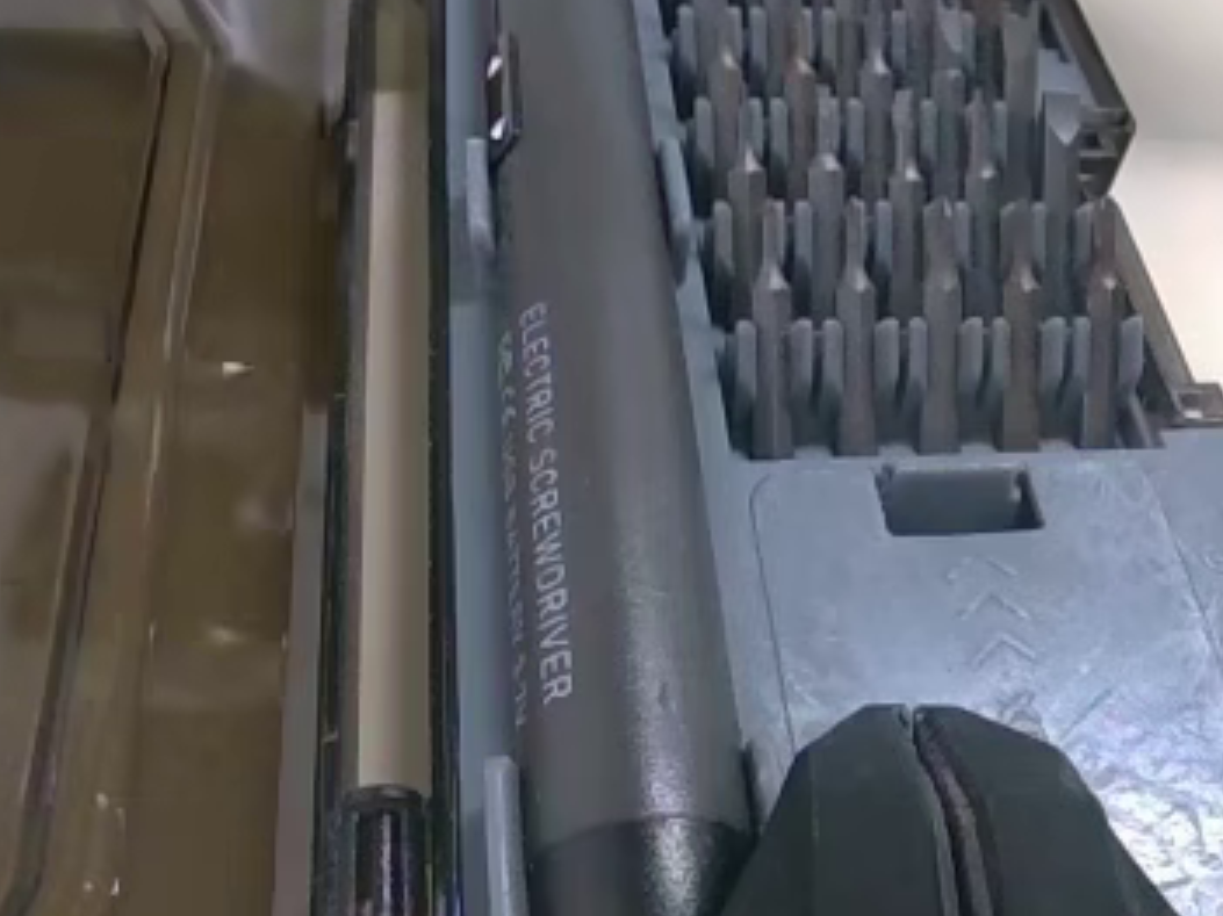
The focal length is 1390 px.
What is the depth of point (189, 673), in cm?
11.7
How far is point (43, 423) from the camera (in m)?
0.130
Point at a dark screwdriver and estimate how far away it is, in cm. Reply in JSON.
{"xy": [604, 642], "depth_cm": 9.9}
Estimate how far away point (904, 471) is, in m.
0.124
